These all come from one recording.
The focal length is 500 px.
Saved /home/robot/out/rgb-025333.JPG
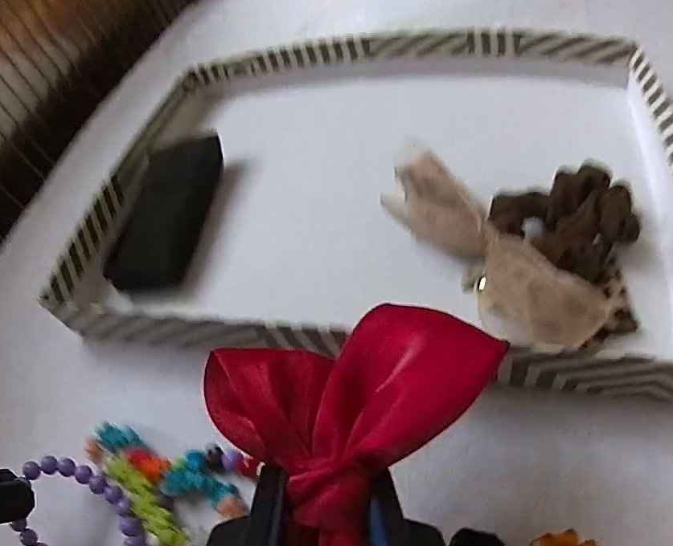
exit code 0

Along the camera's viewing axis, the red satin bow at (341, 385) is 11.7 centimeters out.
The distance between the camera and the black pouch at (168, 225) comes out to 26.2 centimeters.
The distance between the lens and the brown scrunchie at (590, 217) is 19.2 centimeters.
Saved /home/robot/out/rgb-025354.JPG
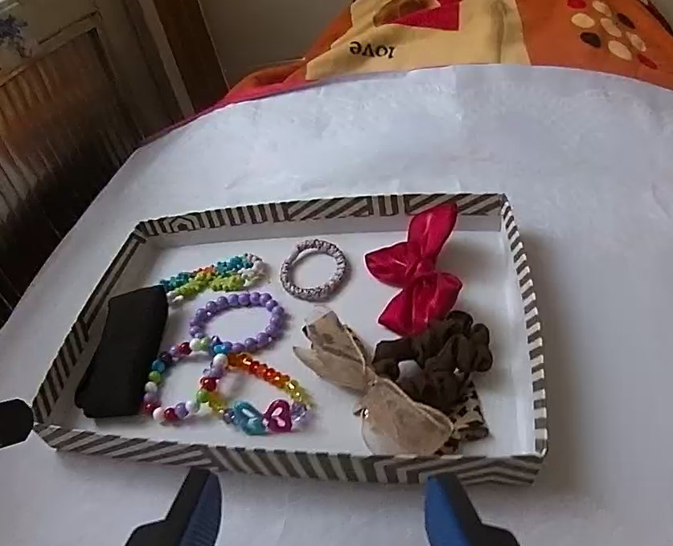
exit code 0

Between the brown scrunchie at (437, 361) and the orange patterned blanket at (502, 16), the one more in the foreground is the brown scrunchie.
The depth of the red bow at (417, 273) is 33.7 centimeters.
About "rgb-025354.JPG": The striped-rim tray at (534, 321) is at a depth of 27.6 centimeters.
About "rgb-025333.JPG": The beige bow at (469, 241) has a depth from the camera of 20.2 centimeters.
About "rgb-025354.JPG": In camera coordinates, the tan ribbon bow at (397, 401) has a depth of 25.4 centimeters.
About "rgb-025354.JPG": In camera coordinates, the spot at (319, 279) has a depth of 38.3 centimeters.
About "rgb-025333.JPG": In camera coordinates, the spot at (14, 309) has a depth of 31.0 centimeters.
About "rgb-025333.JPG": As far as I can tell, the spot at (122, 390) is 23.8 centimeters from the camera.
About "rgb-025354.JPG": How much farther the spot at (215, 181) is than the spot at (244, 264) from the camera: 12.3 centimeters.
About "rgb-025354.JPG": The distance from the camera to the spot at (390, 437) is 24.7 centimeters.
